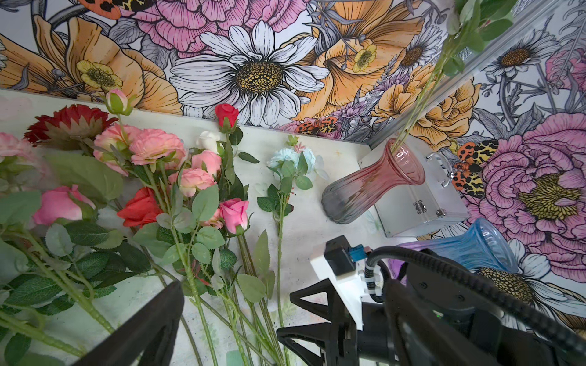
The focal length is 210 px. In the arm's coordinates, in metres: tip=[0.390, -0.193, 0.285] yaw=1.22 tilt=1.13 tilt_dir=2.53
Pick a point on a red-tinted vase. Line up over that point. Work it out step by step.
Red-tinted vase: at (355, 192)
Spot straight below the gripper: (199, 315)
Offset right in the image ≈ 0.272 m
Offset up in the image ≈ 0.220 m
Image right, in the arm's axes = (cos(yaw), sin(yaw)) = (cos(1.22), sin(1.22)) = (0.344, 0.939)
Image up, in the arm's axes = (-sin(yaw), cos(yaw)) = (-0.939, 0.344)
Move = offset right * image right + offset up * image up = 0.272 * (0.344, 0.939) + 0.220 * (-0.939, 0.344) = (-0.113, 0.331) m
Target = tip + move = (0.390, -0.193) + (-0.113, 0.331) = (0.277, 0.138) m
Length of the move = sqrt((-0.113)^2 + 0.331^2) = 0.350 m
Lined up before moving (within 0.02 m)? 0.350 >= 0.02, so no
